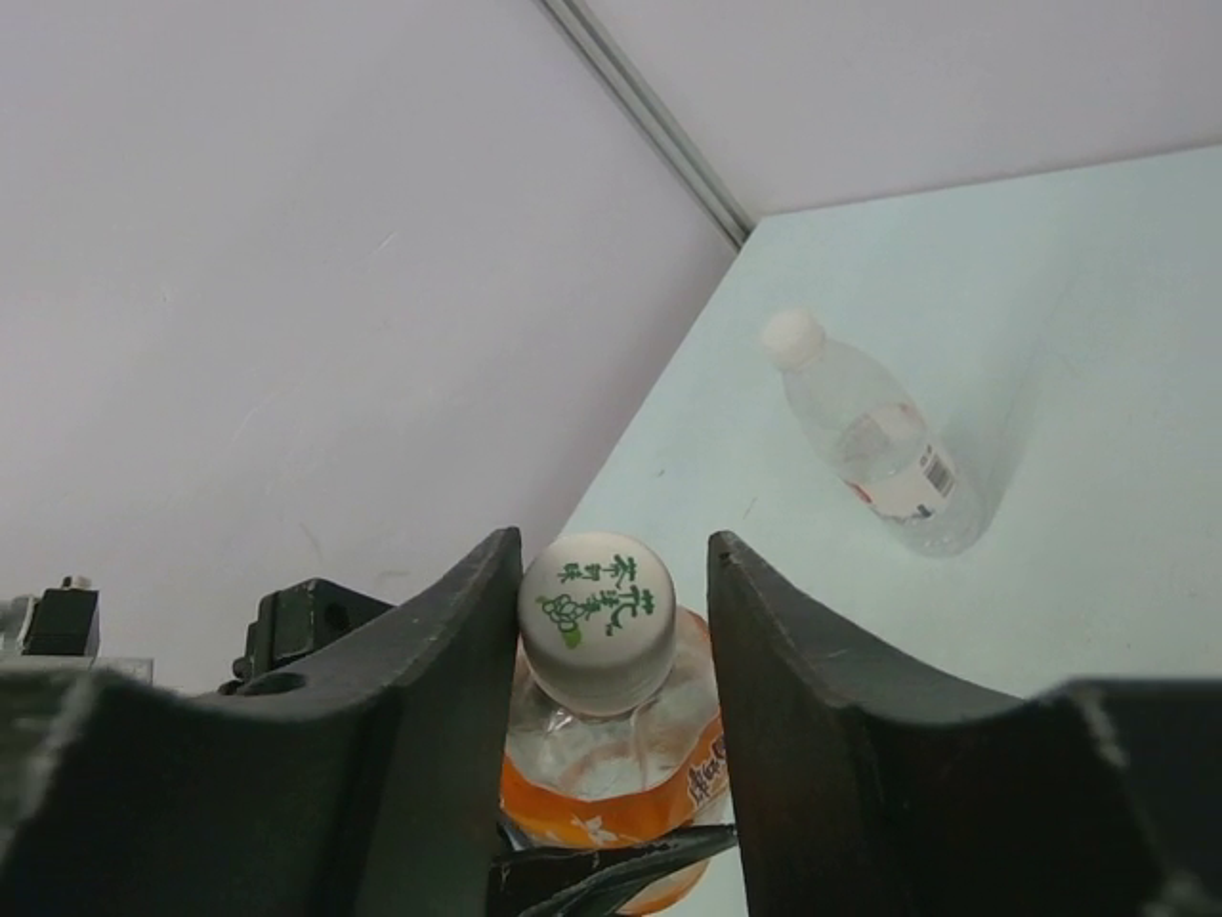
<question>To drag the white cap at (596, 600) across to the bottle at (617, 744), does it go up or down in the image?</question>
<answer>down</answer>
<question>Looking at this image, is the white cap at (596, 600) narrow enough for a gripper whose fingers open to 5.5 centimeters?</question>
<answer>yes</answer>
